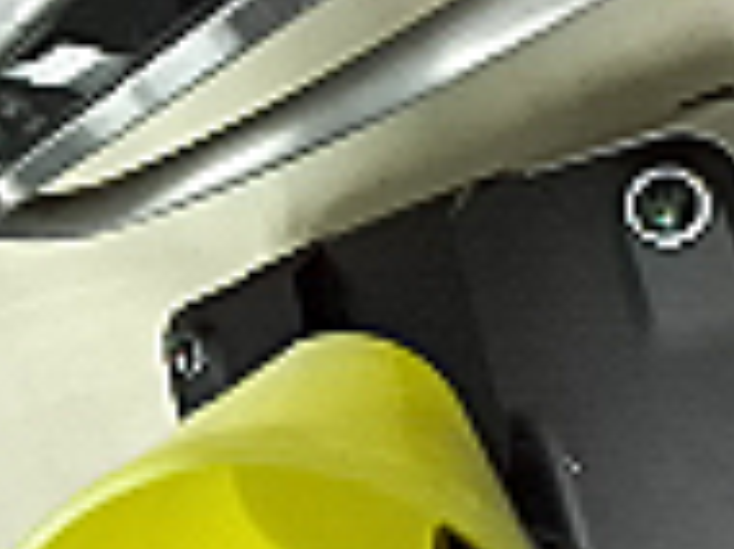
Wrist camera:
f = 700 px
Q1. How far do you reckon the spot at 119,514 is from the yellow bowl at 289,498? Report lengths in centimeters.
A1. 4 cm

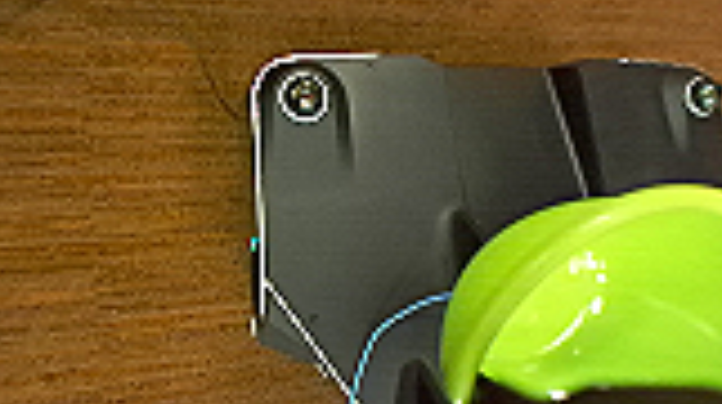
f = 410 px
Q2. How far do you reckon the spot at 423,325 is from the spot at 343,141? Report lengths in centimeters.
A2. 21 cm

